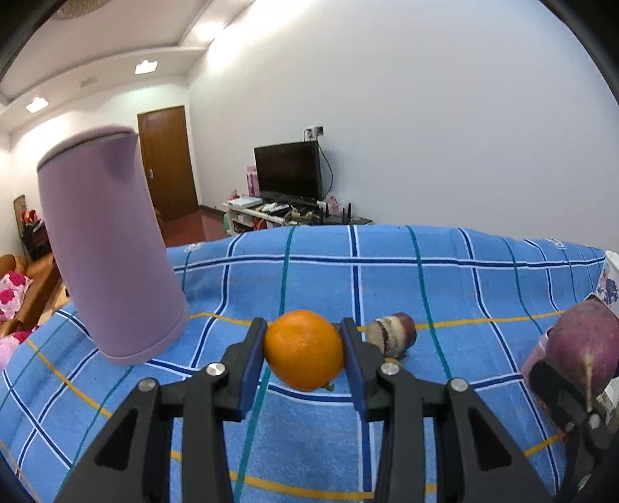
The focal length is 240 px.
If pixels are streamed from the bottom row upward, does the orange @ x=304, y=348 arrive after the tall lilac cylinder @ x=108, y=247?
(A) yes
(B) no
B
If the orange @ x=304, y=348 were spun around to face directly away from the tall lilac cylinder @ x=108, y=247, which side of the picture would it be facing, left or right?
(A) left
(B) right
B
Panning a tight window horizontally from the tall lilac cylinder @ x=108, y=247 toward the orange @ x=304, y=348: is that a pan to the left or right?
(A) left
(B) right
B
